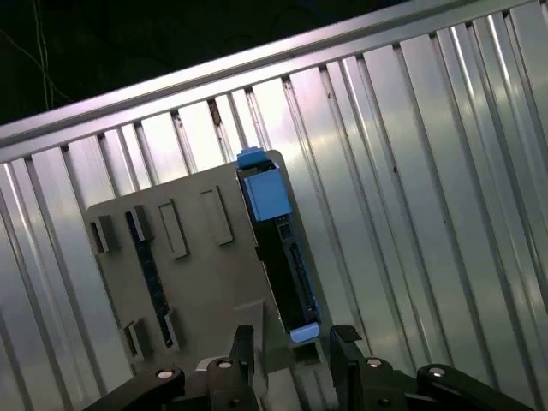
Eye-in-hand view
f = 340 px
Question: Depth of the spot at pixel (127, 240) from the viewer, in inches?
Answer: 13.5

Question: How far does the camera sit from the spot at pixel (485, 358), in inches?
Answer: 14.1

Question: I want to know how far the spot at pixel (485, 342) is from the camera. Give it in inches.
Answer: 14.1

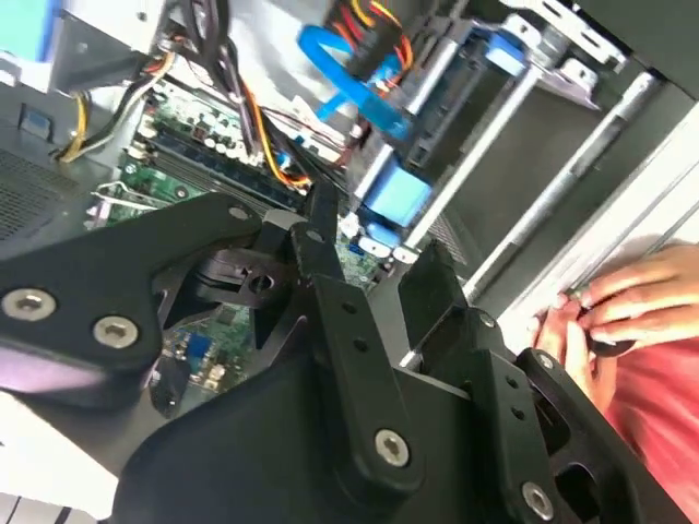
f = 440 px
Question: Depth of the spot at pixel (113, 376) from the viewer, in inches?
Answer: 2.3

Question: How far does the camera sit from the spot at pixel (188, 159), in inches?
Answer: 13.0

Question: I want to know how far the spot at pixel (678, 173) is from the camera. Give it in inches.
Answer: 15.6

